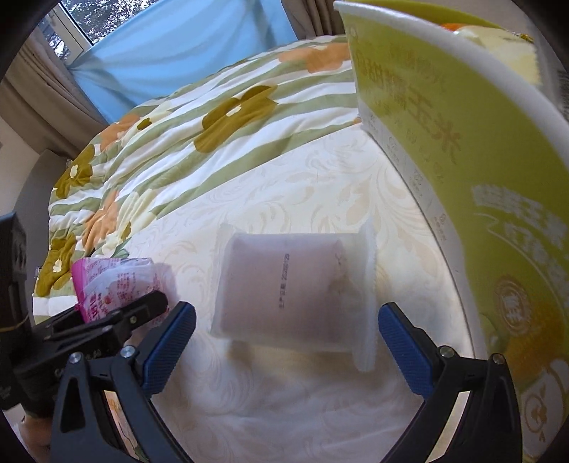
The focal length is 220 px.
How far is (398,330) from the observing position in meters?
0.088

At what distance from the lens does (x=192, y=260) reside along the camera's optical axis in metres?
0.198

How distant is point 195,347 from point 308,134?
1.621 feet

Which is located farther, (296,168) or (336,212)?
(296,168)

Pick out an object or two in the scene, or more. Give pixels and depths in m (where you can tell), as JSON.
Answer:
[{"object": "bed", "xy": [302, 185], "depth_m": 0.193}, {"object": "translucent packet", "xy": [294, 289]}]

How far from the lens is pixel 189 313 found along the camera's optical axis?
104 mm

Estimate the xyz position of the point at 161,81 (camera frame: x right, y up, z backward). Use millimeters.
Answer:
(-795, 1033, -946)

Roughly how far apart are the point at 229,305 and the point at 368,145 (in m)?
0.189

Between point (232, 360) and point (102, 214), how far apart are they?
0.901 meters

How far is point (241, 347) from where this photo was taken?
6.03 inches

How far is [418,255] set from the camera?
142 millimetres

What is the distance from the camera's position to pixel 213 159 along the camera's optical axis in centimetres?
55.0

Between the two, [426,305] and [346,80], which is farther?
[346,80]

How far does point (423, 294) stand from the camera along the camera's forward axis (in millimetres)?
131

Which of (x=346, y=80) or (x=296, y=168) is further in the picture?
(x=346, y=80)

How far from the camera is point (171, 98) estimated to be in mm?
789

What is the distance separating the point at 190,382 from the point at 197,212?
0.171 meters

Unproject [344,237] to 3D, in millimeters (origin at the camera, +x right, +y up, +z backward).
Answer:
(39, 3, -138)
